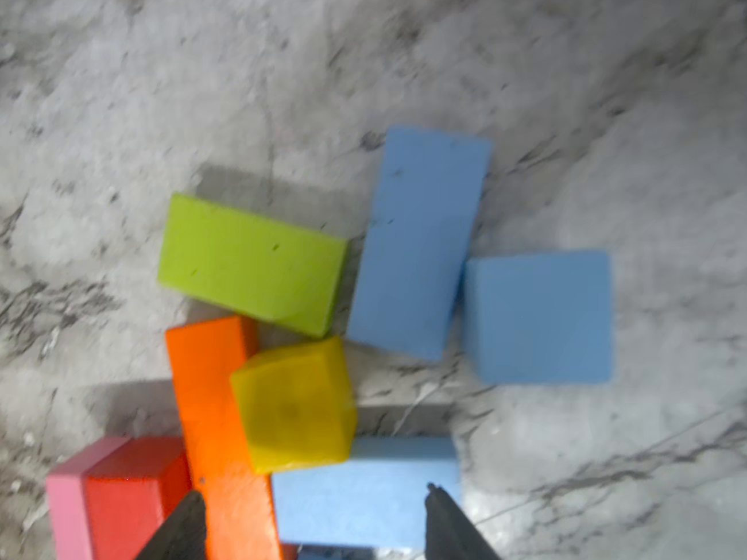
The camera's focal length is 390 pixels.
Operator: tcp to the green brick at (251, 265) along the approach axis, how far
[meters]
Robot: 0.053 meters
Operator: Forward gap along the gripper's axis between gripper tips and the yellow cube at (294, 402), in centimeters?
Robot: 2.3 centimeters
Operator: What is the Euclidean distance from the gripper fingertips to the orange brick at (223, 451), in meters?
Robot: 0.050 meters
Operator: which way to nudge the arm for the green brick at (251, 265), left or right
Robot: left
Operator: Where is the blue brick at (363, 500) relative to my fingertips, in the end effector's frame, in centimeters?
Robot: 1.4 centimeters right, then 2.1 centimeters down, then 2.0 centimeters forward
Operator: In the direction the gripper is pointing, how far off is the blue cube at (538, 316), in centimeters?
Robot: 2.0 centimeters
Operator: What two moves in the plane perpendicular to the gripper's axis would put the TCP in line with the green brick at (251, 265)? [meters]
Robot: 0.022 meters left, then 0.041 meters up
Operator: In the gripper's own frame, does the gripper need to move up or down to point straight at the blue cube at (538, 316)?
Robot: up
